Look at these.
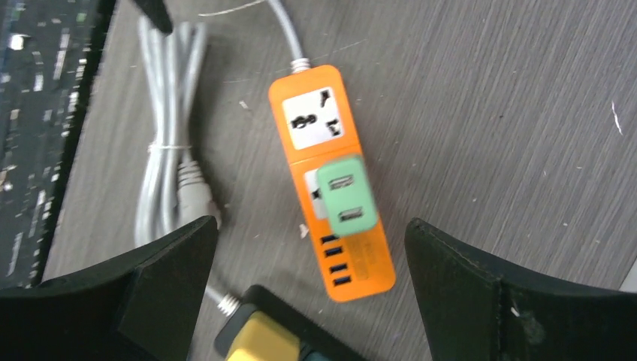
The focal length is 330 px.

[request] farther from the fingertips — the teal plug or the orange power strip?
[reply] orange power strip
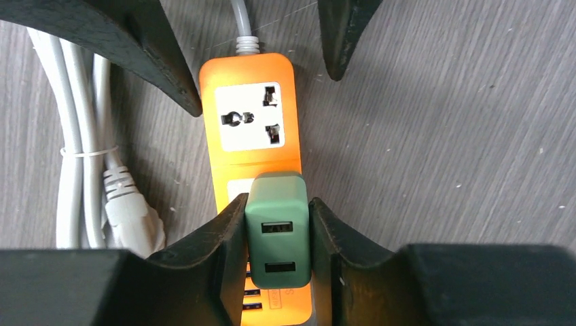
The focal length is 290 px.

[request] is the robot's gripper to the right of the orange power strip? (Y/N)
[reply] Y
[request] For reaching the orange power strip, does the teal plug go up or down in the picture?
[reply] up
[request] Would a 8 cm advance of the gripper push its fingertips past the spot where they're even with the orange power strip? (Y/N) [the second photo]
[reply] Y
